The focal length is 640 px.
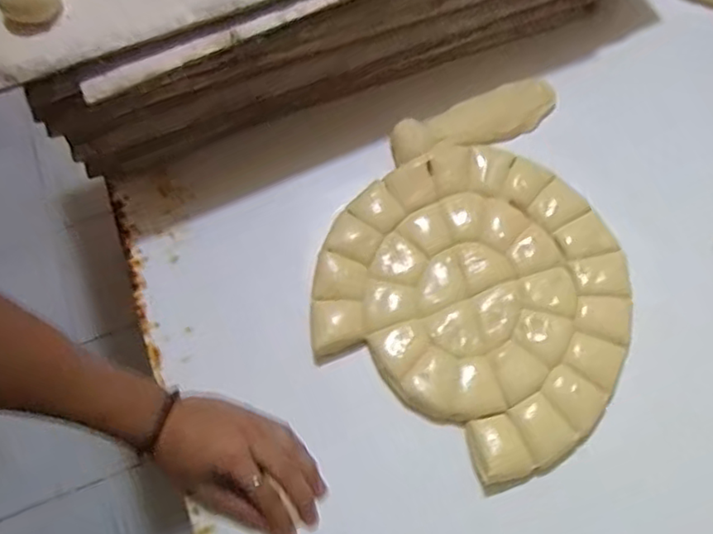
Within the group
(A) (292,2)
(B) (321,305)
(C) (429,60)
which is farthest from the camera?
(C) (429,60)

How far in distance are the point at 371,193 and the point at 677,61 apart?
32.7 centimetres

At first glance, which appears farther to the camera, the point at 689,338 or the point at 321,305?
the point at 689,338

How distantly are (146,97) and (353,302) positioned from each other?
0.27 m

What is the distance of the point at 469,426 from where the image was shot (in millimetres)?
551

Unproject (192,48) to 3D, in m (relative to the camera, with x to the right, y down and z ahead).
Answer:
(-0.144, -0.191, 0.561)

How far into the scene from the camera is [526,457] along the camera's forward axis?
0.54m

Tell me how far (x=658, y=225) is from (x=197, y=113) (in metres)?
0.50

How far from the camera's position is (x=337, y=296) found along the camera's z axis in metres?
0.61

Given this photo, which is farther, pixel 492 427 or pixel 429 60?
pixel 429 60

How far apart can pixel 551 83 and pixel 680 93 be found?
0.13m

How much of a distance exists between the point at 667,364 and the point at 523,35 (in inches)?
15.73

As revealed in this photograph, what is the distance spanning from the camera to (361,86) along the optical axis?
26.77 inches

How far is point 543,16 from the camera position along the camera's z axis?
70.1cm

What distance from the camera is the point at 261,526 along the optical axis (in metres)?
0.54

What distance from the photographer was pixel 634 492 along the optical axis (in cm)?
70.7

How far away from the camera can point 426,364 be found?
1.853 feet

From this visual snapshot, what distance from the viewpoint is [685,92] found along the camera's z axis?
0.64 meters

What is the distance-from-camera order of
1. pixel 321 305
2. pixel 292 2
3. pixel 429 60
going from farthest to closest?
1. pixel 429 60
2. pixel 321 305
3. pixel 292 2

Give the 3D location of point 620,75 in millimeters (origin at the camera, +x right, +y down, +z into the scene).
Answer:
(269, -195, 653)

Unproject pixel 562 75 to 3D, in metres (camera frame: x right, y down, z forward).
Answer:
(0.223, -0.207, 0.693)

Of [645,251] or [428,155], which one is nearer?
[428,155]

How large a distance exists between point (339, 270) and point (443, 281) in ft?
0.33
